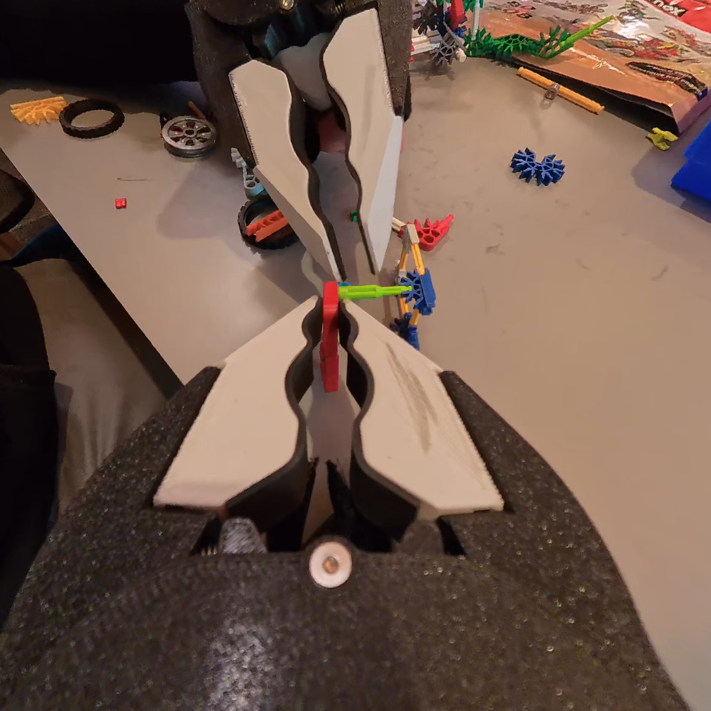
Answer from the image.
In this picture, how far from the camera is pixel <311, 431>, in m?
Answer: 0.169 meters
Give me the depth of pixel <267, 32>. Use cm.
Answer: 13.9 centimeters
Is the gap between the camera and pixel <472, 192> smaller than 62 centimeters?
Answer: yes
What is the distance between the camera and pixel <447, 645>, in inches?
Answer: 1.8 inches
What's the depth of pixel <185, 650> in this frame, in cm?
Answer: 4.4 centimeters
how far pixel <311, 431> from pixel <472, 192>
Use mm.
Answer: 207 millimeters
